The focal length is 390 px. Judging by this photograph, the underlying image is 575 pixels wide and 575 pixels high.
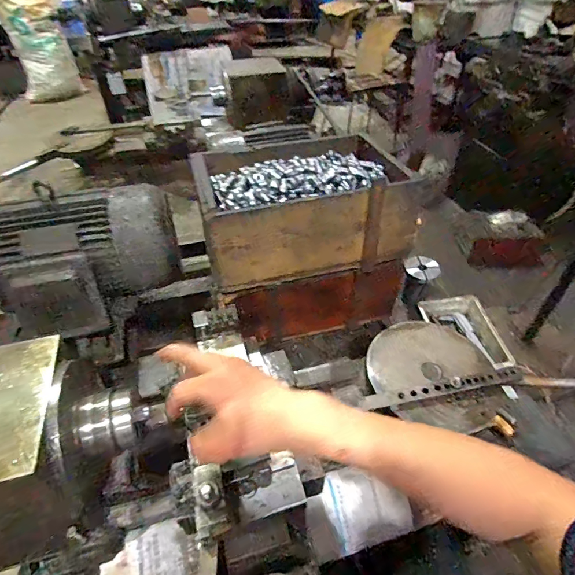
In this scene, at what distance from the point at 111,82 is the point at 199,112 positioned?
5.498 feet

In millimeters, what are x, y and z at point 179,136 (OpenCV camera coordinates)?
(-315, -443, 1124)

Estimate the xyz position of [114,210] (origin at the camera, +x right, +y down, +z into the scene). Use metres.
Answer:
(-0.288, -0.129, 0.644)

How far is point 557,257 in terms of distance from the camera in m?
1.569

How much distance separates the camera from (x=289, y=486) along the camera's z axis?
0.417m

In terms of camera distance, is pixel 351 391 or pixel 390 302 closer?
pixel 351 391

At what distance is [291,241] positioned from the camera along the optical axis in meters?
0.637

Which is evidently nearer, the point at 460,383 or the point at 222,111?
the point at 460,383

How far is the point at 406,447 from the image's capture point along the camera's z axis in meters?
0.328

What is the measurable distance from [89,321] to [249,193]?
337 millimetres

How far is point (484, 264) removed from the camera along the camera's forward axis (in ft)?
6.111

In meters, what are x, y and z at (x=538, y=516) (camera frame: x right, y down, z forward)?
(0.184, 0.168, 0.287)

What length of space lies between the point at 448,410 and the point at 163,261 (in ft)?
1.656

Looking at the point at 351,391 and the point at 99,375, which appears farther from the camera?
the point at 99,375

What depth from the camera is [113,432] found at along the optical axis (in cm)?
41.2

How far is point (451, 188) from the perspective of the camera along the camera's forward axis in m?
2.403

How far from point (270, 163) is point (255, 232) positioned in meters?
0.188

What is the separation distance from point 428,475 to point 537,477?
84 millimetres

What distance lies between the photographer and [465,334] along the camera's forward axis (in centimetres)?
77.8

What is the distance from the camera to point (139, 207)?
0.655 metres

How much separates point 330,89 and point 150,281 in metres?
0.972

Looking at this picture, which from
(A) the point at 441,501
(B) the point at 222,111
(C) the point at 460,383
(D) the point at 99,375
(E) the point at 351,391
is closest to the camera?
(A) the point at 441,501

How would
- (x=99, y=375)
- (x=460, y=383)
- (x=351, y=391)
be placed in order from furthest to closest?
(x=99, y=375)
(x=351, y=391)
(x=460, y=383)
